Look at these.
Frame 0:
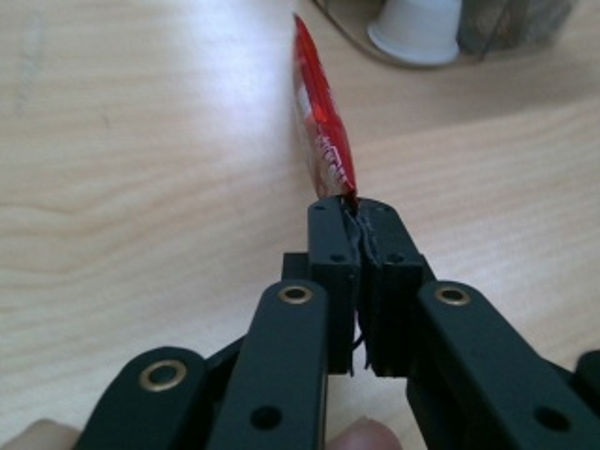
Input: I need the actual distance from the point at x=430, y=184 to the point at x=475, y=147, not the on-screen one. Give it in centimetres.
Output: ~3.8 centimeters
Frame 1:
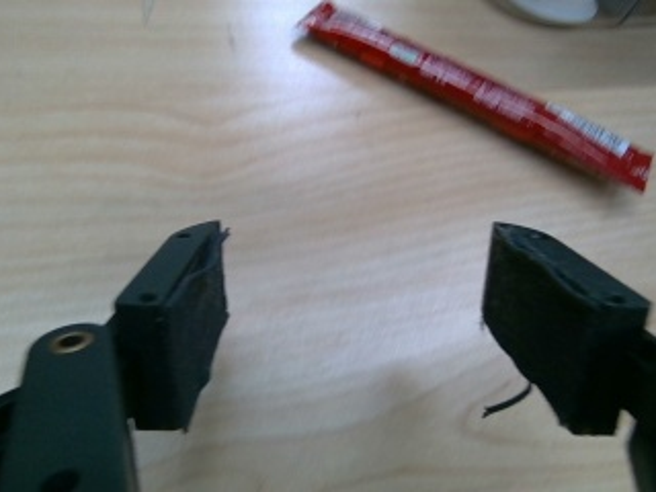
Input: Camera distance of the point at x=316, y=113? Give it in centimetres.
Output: ~17.8 centimeters
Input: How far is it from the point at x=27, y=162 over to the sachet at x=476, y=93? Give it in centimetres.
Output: ~17.0 centimeters
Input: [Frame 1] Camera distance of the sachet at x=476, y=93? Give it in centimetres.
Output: ~18.6 centimeters
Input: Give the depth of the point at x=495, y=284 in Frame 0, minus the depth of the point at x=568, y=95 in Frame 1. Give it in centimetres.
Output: -5.9 centimeters
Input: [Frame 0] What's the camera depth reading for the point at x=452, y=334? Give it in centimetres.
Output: ~6.4 centimeters
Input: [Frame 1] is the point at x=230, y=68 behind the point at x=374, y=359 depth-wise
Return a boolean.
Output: True
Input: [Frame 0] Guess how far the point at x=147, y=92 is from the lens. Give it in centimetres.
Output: ~19.8 centimeters
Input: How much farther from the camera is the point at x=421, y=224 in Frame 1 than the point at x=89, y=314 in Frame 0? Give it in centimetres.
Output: 2.7 centimeters
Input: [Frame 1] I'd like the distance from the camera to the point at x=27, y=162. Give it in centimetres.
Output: ~14.4 centimeters
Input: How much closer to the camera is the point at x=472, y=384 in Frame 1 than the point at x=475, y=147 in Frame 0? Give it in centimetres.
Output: 6.6 centimeters
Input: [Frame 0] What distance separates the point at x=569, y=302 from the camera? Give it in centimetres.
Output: ~14.8 centimeters
